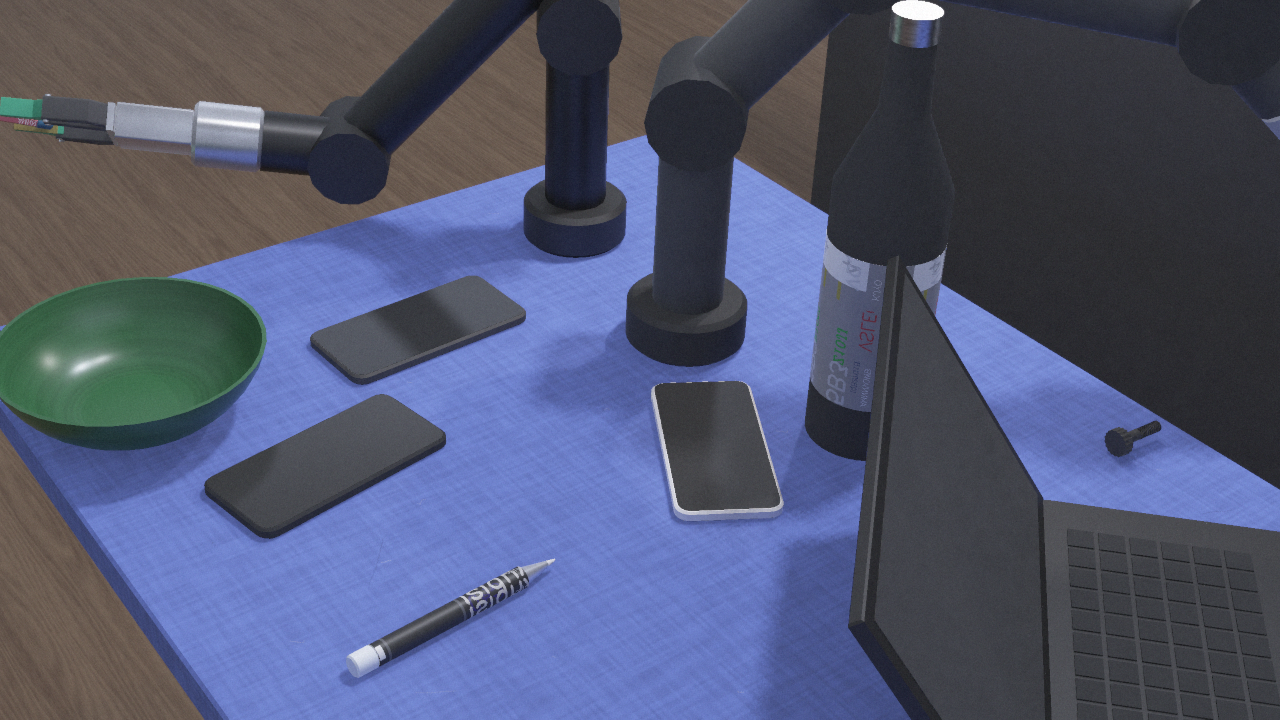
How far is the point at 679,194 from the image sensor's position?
3.719 feet

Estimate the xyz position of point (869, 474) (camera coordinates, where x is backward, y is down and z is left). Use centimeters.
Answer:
(-81.0, 5.6, -11.2)

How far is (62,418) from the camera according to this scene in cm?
110.2

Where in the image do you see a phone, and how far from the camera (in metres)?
[416,329], 1.204 metres

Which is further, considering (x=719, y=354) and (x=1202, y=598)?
(x=719, y=354)

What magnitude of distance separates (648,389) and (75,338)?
1.303ft

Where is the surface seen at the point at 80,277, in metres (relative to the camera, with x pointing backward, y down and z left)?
(-2.545, -0.126, 0.855)

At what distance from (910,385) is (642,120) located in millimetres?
2222

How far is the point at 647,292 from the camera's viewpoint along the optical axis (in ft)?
3.96

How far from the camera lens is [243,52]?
10.699 feet

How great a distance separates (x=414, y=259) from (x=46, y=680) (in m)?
0.84

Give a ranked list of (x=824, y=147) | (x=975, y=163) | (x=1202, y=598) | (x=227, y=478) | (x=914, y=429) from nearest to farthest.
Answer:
1. (x=914, y=429)
2. (x=1202, y=598)
3. (x=227, y=478)
4. (x=975, y=163)
5. (x=824, y=147)

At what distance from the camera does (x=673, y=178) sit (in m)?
1.13

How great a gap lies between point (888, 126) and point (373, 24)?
2.56 meters

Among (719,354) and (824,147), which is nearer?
(719,354)

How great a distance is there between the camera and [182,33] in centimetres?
332.6

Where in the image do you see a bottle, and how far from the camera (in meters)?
[877,227], 1.011 meters

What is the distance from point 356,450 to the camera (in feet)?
3.55

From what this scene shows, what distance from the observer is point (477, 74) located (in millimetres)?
3218
